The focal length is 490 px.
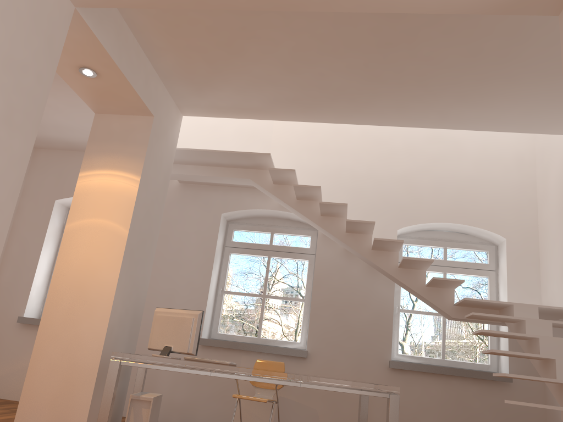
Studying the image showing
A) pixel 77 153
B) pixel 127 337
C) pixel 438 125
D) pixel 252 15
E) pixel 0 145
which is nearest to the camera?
pixel 0 145

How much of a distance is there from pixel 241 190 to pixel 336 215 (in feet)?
5.25

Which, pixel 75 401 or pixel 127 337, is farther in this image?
pixel 127 337

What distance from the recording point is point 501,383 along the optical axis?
5468 mm

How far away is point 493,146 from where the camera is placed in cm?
636

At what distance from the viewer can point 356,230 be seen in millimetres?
5389

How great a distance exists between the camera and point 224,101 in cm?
519

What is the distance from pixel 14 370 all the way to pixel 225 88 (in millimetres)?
4464

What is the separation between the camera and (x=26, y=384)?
414cm

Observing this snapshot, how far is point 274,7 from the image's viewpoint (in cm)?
316

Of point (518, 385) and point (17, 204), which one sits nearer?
point (518, 385)

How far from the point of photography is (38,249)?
21.8ft

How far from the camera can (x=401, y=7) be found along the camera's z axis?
3.03m

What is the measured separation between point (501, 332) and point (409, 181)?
2.69m

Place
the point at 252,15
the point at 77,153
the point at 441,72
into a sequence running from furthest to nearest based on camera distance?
the point at 77,153, the point at 441,72, the point at 252,15

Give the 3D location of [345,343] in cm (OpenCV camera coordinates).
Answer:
(75, 157, 579)

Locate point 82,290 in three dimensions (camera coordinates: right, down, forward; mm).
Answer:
(-1773, 709, 4349)

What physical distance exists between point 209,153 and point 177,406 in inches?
119

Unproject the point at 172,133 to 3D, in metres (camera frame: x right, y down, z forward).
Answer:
(-1.19, -0.85, 5.35)

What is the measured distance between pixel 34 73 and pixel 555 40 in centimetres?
371

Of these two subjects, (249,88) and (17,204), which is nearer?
(249,88)

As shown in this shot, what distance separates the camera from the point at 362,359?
571 centimetres

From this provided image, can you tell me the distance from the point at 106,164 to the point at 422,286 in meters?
3.49
